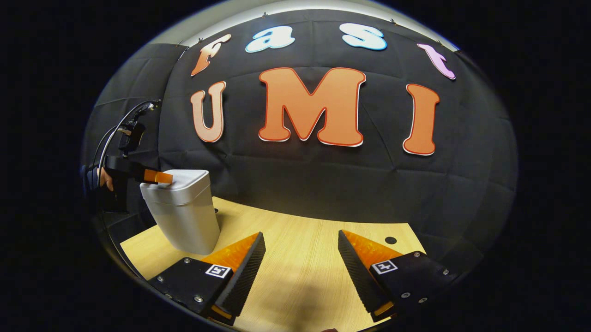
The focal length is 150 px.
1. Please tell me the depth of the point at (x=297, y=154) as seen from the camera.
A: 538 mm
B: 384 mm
A
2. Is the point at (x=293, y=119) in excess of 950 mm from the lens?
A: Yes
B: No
B
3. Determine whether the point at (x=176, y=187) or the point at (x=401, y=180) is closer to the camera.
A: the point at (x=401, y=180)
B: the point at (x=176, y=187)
B
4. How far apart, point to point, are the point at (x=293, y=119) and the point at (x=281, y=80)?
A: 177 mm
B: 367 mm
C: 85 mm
A
